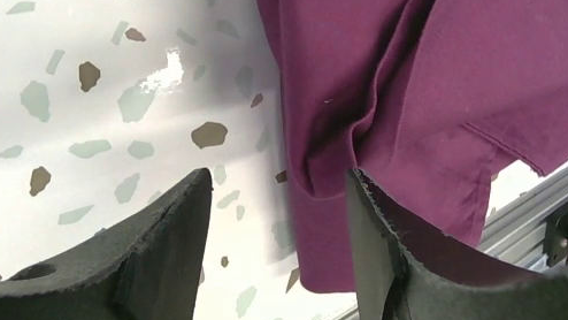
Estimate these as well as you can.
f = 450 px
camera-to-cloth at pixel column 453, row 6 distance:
0.190 m
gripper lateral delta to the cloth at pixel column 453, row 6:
Right: 0.072 m
